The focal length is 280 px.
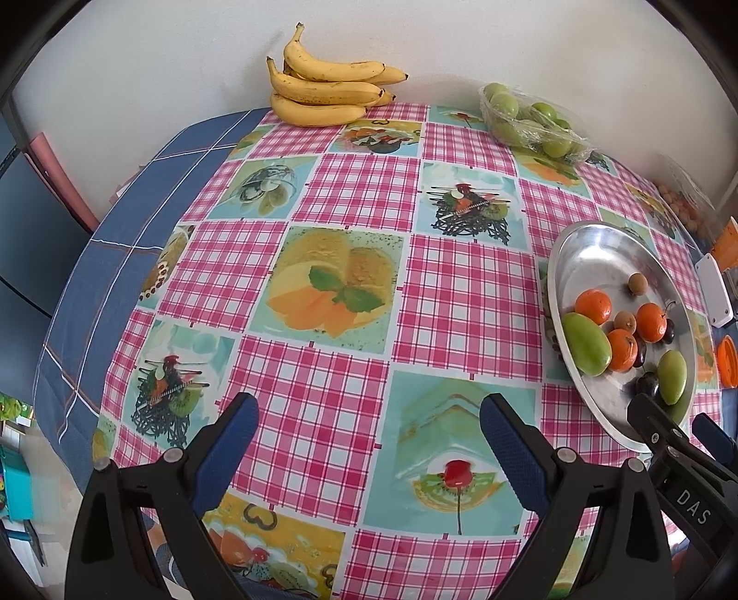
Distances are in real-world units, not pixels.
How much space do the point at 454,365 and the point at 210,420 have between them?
19.7 cm

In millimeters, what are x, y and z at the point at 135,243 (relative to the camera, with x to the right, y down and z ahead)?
(-337, -107, 297)

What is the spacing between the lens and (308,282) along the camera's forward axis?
0.794 feet

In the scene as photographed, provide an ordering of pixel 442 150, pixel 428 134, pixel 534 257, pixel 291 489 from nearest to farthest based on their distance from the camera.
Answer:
pixel 291 489 < pixel 534 257 < pixel 442 150 < pixel 428 134

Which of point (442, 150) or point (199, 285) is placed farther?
point (442, 150)

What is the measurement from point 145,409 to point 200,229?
0.695 feet

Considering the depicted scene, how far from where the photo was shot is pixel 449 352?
0.677ft

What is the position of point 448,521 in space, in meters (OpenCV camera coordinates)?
(0.055, 0.140, 0.152)

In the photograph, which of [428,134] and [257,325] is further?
[428,134]

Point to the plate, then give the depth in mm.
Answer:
(586,259), 230 mm

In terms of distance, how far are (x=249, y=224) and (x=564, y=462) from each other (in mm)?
321

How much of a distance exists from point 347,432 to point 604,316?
0.752ft

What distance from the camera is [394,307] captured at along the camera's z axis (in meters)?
0.226

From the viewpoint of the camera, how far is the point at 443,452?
17.5 centimetres

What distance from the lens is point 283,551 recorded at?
146mm

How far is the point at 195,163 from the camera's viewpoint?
1.207 ft

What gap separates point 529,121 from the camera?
12.00 inches

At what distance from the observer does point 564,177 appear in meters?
0.290

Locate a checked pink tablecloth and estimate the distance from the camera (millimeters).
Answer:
[323,379], 204 millimeters
